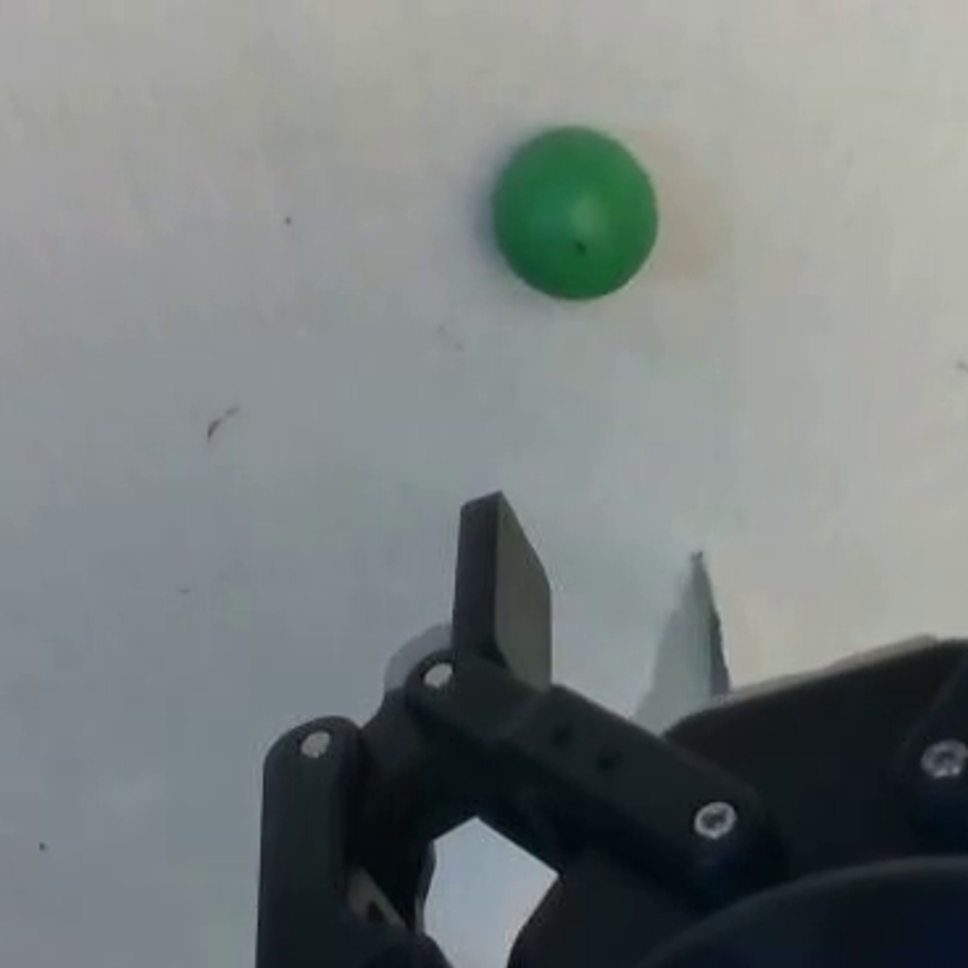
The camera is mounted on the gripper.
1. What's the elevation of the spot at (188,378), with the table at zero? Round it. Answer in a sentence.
Its height is 0 centimetres.
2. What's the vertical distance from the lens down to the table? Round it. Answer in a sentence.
The camera is at 42 centimetres.
